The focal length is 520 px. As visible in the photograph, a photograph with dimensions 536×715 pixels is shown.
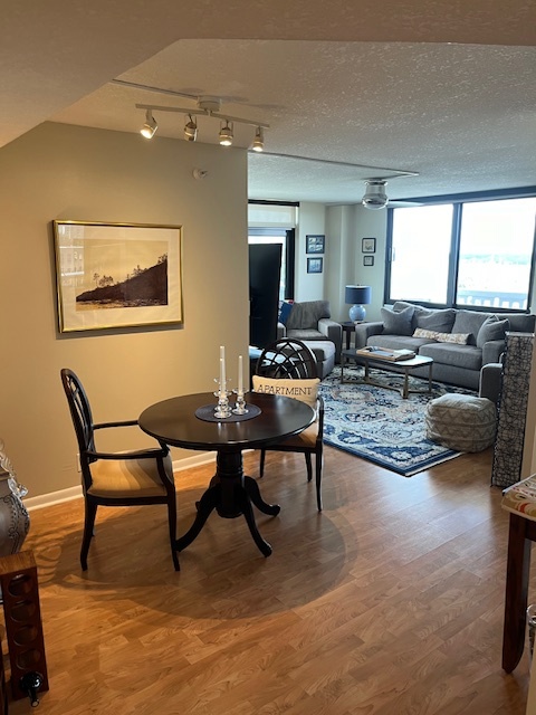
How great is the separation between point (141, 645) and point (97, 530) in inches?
41.4

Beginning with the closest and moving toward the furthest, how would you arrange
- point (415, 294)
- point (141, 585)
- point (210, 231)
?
point (141, 585) < point (210, 231) < point (415, 294)

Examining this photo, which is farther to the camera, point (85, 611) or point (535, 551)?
point (535, 551)

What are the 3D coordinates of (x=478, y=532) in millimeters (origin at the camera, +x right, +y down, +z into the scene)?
(1249, 1037, 3107)

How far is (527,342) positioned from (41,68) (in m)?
3.22

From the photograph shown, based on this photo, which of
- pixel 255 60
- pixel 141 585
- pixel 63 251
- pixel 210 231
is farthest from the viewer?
pixel 210 231

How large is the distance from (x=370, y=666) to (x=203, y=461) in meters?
2.28

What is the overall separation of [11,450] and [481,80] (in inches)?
130

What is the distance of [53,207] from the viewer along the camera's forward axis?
3.18 m

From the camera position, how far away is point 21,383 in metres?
3.22

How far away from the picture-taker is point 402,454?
14.0 feet

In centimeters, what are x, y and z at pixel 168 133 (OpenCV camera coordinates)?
(-66, -147, 344)

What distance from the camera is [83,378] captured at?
3471 millimetres

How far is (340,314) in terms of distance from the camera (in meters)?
9.01

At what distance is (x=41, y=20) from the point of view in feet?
3.80

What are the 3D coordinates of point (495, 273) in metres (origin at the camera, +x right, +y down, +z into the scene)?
(3.09, -1.15, 7.13)

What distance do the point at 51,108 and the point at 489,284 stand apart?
21.3ft

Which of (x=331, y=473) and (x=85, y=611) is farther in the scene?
(x=331, y=473)

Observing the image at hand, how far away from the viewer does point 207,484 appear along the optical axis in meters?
3.76

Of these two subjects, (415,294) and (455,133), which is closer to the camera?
(455,133)

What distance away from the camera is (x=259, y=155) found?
14.4ft

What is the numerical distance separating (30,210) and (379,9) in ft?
8.60

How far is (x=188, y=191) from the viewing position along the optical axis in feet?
12.2
